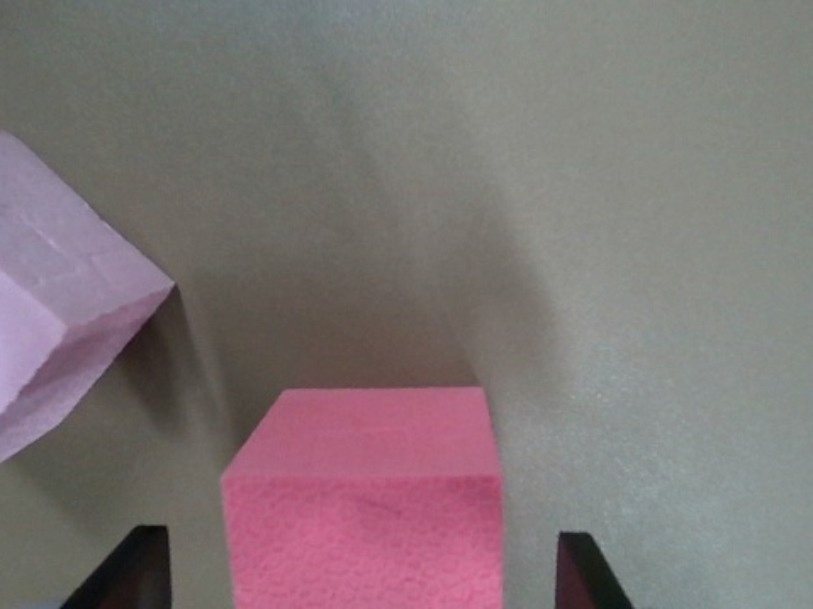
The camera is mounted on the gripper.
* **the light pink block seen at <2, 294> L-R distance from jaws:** left 7.2 centimetres
